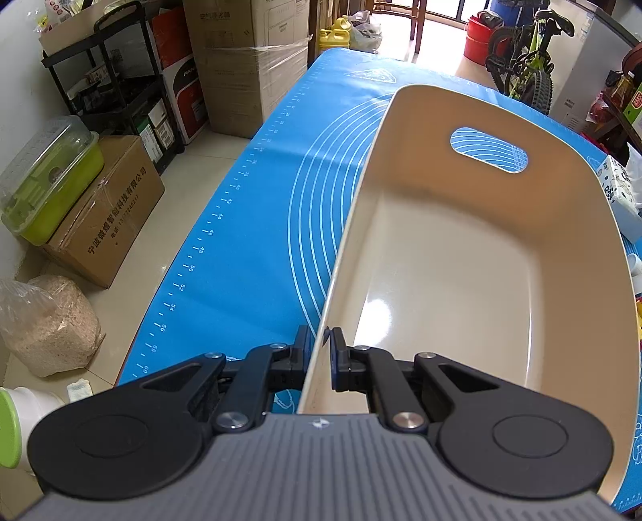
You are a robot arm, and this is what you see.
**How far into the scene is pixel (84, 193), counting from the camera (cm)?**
I'd say 57.4 cm.

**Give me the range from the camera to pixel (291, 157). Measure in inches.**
Close to 12.5 in.

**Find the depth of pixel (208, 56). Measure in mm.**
720 mm.

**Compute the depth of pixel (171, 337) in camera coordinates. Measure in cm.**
Looks like 21.7 cm.

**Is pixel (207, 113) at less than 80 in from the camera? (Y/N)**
Y.

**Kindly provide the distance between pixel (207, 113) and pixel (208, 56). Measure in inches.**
Approximately 11.3 in.

